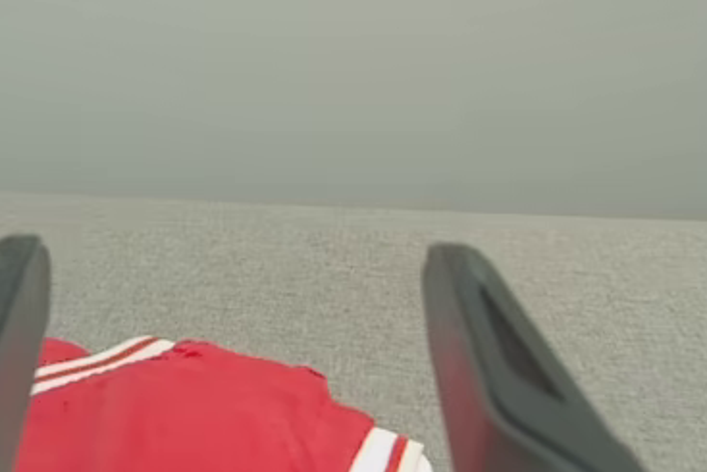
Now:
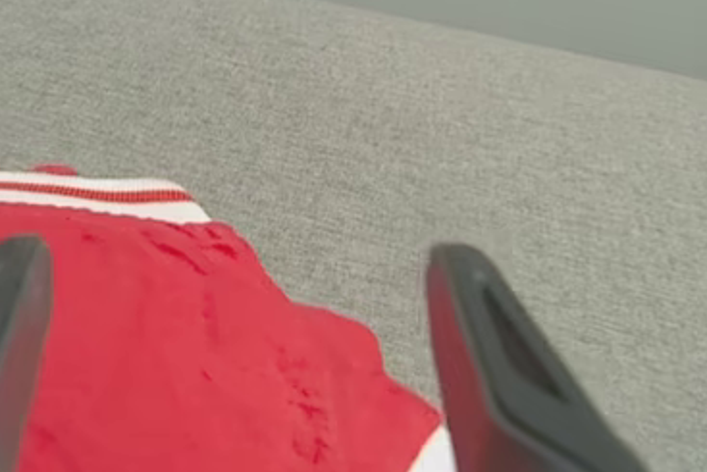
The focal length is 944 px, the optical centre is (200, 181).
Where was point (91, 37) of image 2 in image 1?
[238, 264]
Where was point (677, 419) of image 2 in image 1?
out of view
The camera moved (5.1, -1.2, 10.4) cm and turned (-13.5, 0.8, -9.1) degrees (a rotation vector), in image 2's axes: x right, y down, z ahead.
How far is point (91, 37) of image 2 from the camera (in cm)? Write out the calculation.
In image 1: (238, 264)
Lens distortion: small
Corrected for the turn = (238, 264) rotated by (13.5, -0.8, 9.1) degrees = (229, 45)
Shift in x = 229 − 91 = 138 px
Pixels from centre = 229 − 200 = 29 px
Depth = (focal length × move right − pixels from centre × move ahead) ÷ shift = (944 × 5.1 − 29 × 10.4) ÷ 138 = (4814.4 − 301.6) ÷ 138 = 4512.8 ÷ 138 = 32.7 cm
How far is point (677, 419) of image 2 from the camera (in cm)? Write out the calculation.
In image 1: out of view, so can't triangulate
Depth ≈ 21.8 cm
